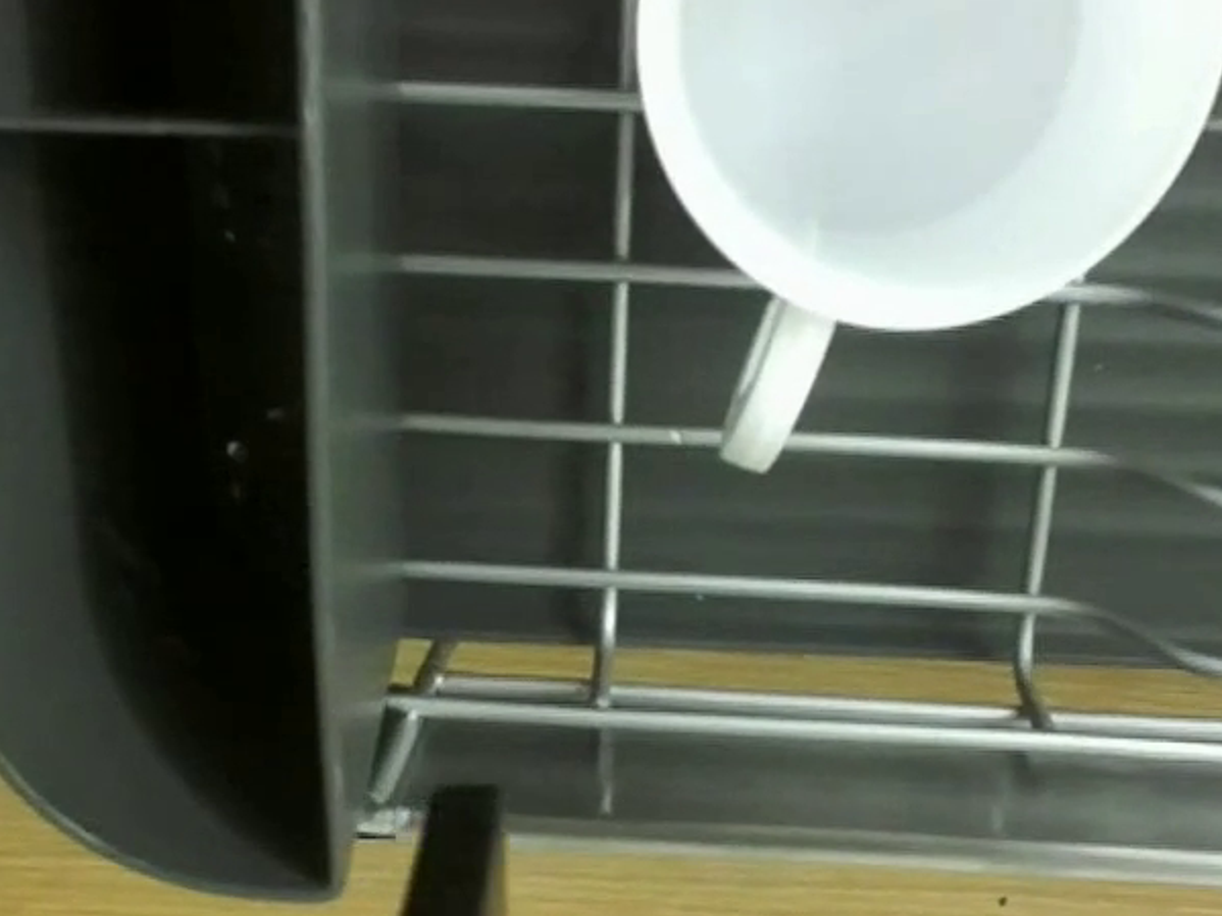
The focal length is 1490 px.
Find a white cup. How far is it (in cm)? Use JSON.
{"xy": [972, 156], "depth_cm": 24.2}
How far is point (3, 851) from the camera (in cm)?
39.9
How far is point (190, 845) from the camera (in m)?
0.221
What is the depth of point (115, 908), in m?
0.404
